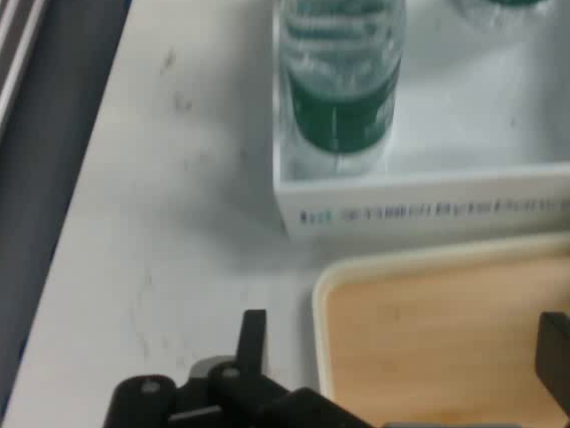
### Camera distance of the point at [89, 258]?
40.3 cm

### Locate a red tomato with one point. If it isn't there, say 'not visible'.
not visible

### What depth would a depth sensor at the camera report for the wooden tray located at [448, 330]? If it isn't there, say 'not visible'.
35.7 cm

